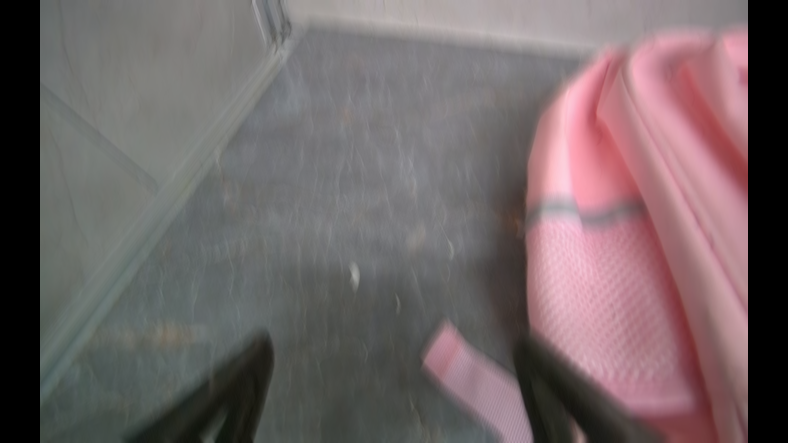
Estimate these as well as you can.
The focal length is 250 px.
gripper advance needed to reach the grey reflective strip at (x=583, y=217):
2.1 inches
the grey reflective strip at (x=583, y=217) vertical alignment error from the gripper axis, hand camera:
1.0 inches up
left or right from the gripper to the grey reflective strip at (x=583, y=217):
right
